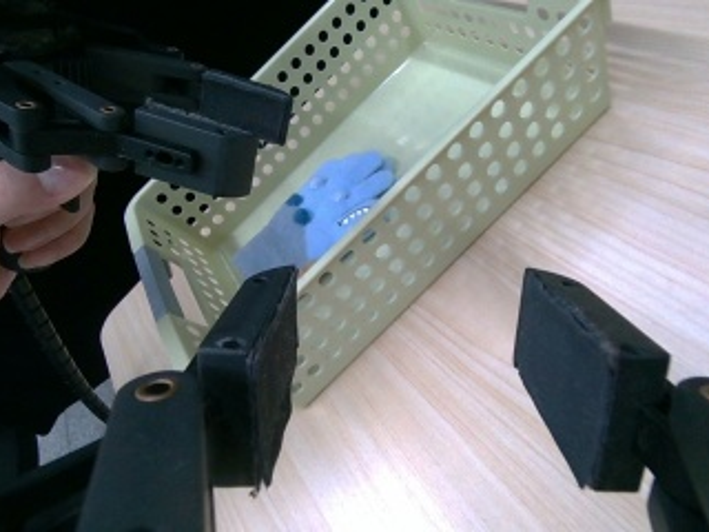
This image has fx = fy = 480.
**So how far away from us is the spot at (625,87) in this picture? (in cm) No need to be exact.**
29

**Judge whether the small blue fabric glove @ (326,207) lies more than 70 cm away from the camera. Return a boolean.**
False

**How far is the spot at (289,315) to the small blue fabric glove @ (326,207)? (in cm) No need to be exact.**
25

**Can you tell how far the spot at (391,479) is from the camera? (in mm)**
246

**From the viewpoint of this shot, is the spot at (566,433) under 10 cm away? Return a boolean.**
True

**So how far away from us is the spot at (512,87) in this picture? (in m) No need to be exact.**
0.23

